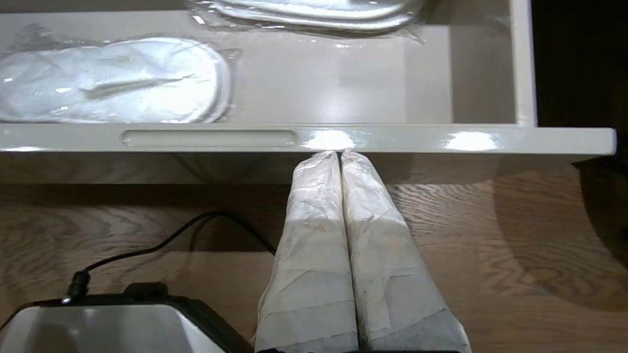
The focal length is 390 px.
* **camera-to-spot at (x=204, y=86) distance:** 44 centimeters
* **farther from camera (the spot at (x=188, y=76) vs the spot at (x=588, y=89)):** The spot at (x=588, y=89)
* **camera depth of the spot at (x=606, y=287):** 85 centimeters
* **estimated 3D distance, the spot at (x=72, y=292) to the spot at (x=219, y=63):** 46 centimeters
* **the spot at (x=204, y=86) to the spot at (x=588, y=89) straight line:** 89 centimeters
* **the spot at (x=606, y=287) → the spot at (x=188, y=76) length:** 94 centimeters
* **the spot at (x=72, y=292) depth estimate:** 62 centimeters
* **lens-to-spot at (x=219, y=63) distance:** 45 centimeters
